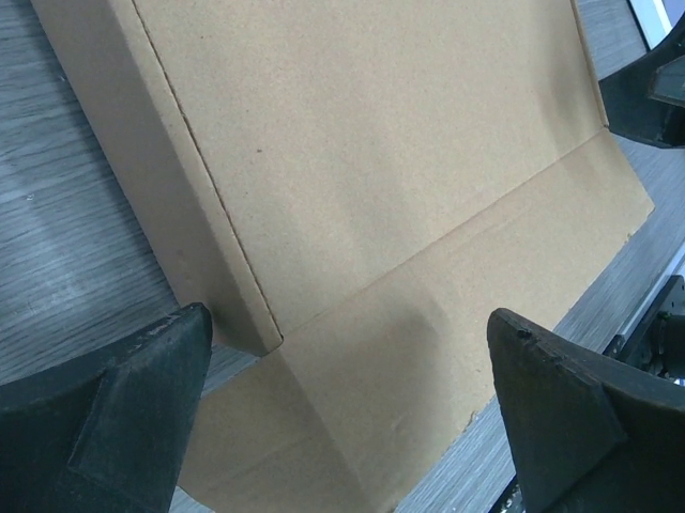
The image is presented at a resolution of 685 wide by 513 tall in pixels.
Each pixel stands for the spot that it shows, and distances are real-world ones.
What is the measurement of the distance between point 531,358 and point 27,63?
0.583ft

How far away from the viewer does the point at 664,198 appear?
51.1 cm

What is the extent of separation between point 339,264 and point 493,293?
0.073m

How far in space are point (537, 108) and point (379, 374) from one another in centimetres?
16.5

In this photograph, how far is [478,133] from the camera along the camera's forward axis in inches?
7.75

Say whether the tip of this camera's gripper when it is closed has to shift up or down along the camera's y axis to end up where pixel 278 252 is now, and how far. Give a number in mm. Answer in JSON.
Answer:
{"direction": "up", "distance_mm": 20}

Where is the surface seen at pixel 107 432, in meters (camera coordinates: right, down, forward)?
(-0.044, 0.033, 0.087)

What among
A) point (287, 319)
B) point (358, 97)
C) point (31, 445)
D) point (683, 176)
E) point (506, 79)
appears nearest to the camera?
point (31, 445)

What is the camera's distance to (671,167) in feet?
1.753

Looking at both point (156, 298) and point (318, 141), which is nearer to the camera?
point (318, 141)

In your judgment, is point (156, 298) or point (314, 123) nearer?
point (314, 123)

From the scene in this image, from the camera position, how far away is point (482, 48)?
206mm

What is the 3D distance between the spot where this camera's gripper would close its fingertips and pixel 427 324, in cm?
3.1

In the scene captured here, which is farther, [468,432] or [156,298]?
[468,432]

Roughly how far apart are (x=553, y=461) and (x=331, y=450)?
6.1 cm

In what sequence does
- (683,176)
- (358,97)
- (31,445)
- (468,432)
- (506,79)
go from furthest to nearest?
1. (683,176)
2. (468,432)
3. (506,79)
4. (358,97)
5. (31,445)

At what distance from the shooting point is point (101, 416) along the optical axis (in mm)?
85

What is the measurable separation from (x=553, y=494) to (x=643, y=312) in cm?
44.0

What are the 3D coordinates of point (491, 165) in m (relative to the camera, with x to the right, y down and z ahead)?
(0.065, -0.040, 0.200)

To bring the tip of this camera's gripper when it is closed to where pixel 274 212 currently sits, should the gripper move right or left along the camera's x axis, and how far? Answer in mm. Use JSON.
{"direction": "left", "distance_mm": 21}

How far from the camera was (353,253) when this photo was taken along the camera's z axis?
0.150 metres

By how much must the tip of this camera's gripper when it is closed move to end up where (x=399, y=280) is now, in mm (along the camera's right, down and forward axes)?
(18, -10, 10)

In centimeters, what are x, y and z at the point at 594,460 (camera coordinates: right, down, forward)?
(4.5, 3.7, 8.1)

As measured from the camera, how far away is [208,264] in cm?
13.8

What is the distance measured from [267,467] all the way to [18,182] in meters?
0.119

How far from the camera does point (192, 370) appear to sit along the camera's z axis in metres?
0.132

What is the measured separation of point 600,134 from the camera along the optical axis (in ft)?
0.892
